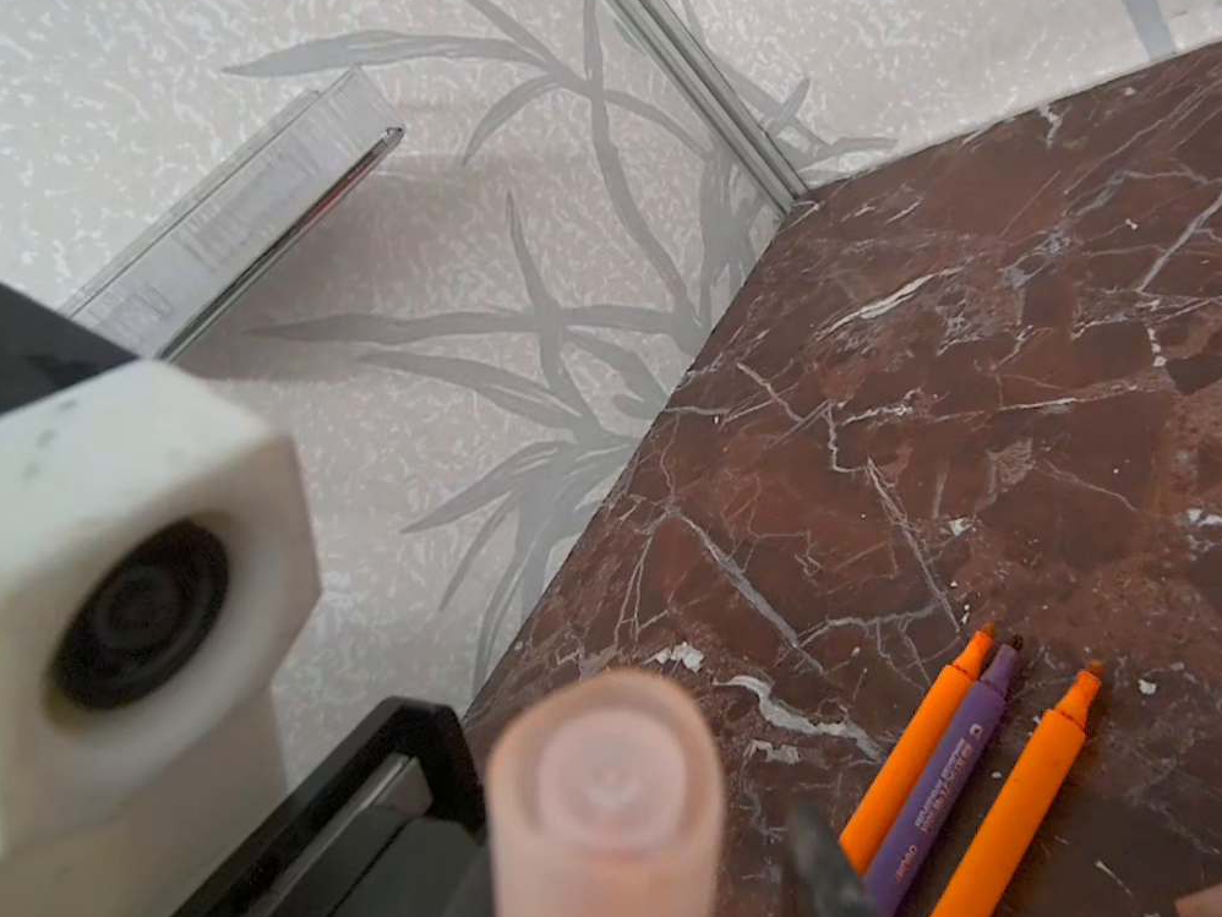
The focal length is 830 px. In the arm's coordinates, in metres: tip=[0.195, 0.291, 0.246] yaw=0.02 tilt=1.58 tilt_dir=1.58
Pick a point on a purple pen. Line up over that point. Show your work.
Purple pen: pixel (963, 744)
Going straight down, the gripper lands at: (640, 844)
Offset right in the picture ~ -0.031 m, after correcting for the viewing angle (in raw pixels, the point is right of the landing spot)
Offset up in the picture ~ 0.173 m
Picture right, in the arm's axes = (cos(yaw), sin(yaw)) = (cos(0.02), sin(0.02)) = (1.000, 0.020)
Picture up, in the arm's axes = (-sin(yaw), cos(yaw)) = (-0.020, 1.000)
Move = offset right * picture right + offset up * picture up = -0.031 * (1.000, 0.020) + 0.173 * (-0.020, 1.000) = (-0.034, 0.172) m
Target = tip + move = (0.195, 0.291) + (-0.034, 0.172) = (0.161, 0.463) m
Distance to move = sqrt((-0.034)**2 + 0.172**2) = 0.175 m
Already lined up (within 0.02 m)? 0.175 >= 0.02, so no
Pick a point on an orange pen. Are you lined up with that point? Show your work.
Orange pen: pixel (978, 882)
Going straight down, the gripper lands at: (640, 844)
Offset right in the picture ~ -0.044 m, after correcting for the viewing angle (in raw pixels, the point is right of the landing spot)
Offset up in the picture ~ 0.126 m, after correcting for the viewing angle (in raw pixels, the point is below the landing spot)
Picture right, in the arm's axes = (cos(yaw), sin(yaw)) = (cos(0.02), sin(0.02)) = (1.000, 0.020)
Picture up, in the arm's axes = (-sin(yaw), cos(yaw)) = (-0.020, 1.000)
Move = offset right * picture right + offset up * picture up = -0.044 * (1.000, 0.020) + 0.126 * (-0.020, 1.000) = (-0.047, 0.125) m
Target = tip + move = (0.195, 0.291) + (-0.047, 0.125) = (0.148, 0.416) m
Distance to move = sqrt((-0.047)**2 + 0.125**2) = 0.134 m
Lined up (within 0.02 m)? 0.134 >= 0.02, so no
